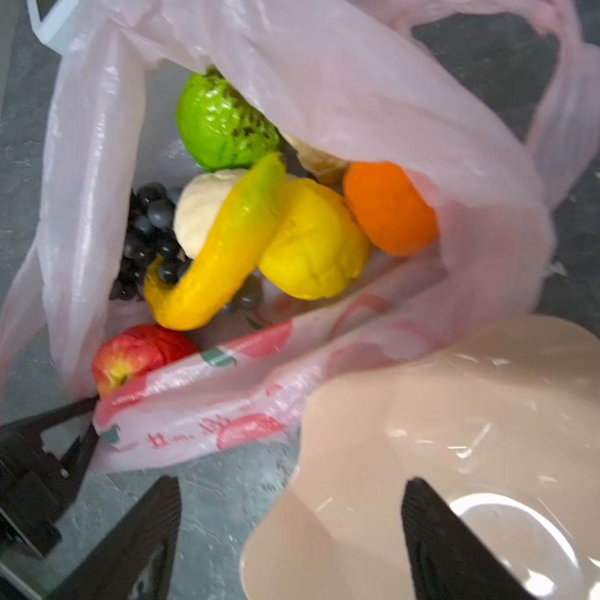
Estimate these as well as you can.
Reading the picture upward from its lower edge, which comes last, the red apple at pixel (134, 355) or the banana at pixel (228, 244)? Answer in JSON. Answer: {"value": "the banana"}
To slide the banana at pixel (228, 244) until it touches the red apple at pixel (134, 355), which way, left or right, must the banana at pixel (228, 244) be pushed as seen in the image? Answer in JSON. Answer: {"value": "left"}
Which way should the wrist shift in the image, right or left, to go from hovering above the banana at pixel (228, 244) to hovering above the red apple at pixel (134, 355)? Answer in JSON. Answer: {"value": "left"}
Suppose the gripper picks items starting from the bottom of the frame and working up. Which of the red apple at pixel (134, 355) or the banana at pixel (228, 244) does it pick second? Answer in JSON. Answer: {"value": "the banana"}
